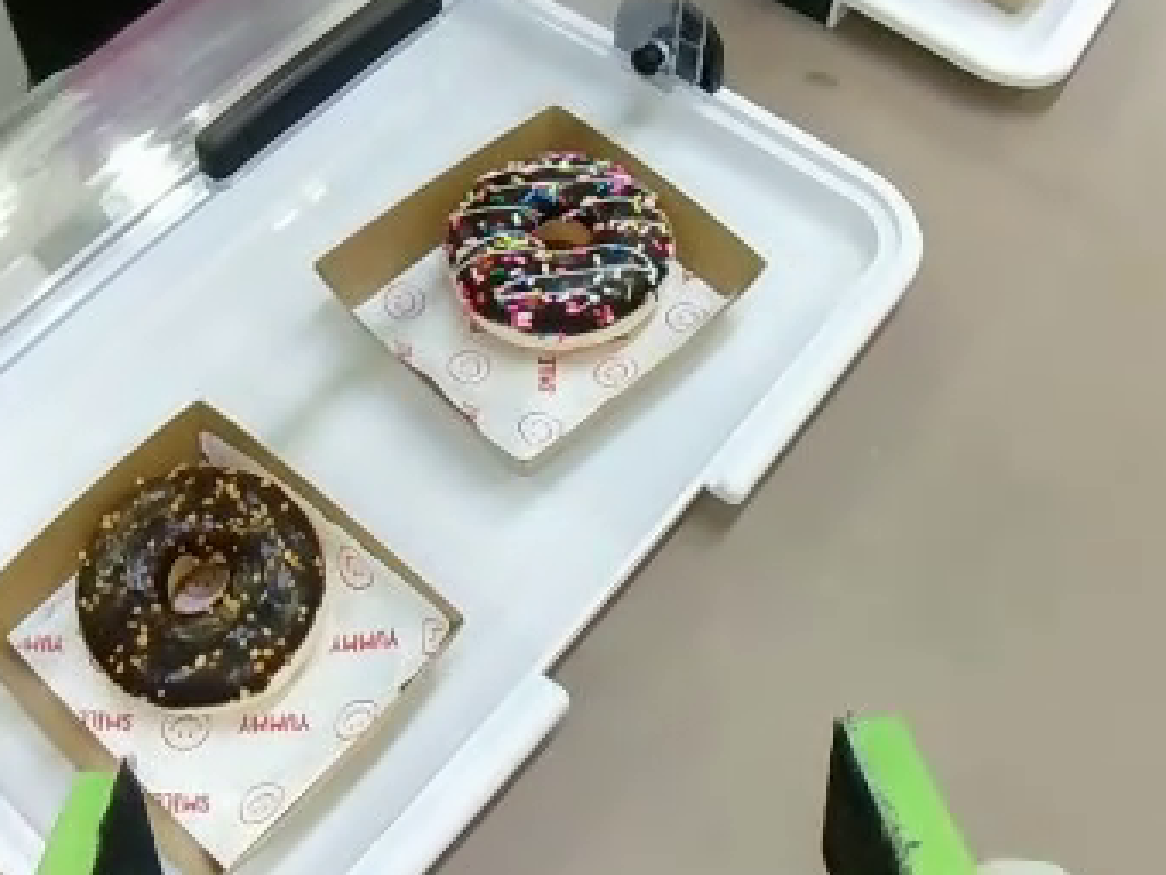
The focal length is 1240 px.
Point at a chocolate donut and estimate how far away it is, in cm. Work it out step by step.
Position in the image: (200, 581)
Edges: (155, 701), (246, 471)
Span in the image = √((246 − 155)² + (701 − 471)²) = 247 px
Physical span ≈ 9.2 cm
Distance from the camera = focal length × physical span / span in the image = 1240 × 9.2 / 247 = 46.2 cm
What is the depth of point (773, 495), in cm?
48.7
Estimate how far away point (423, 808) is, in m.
0.405
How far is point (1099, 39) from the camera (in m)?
0.629
